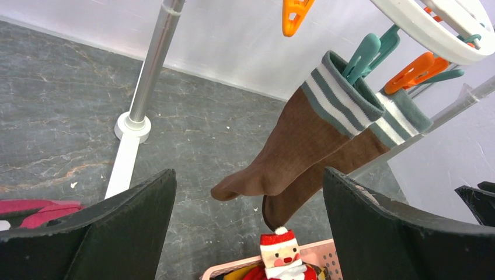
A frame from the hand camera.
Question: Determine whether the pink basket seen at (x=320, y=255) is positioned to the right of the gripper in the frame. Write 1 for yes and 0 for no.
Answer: 1

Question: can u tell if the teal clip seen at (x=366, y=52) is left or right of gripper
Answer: Right.

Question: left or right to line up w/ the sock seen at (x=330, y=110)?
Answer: Right.

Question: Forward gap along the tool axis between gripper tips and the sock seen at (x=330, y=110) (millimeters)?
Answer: 97 mm.

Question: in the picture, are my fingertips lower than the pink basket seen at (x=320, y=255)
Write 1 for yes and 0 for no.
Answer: 0.

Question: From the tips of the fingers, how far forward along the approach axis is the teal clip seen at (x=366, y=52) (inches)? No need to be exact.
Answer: 4 in.

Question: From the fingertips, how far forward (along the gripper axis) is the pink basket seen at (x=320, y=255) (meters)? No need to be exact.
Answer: 0.06 m.

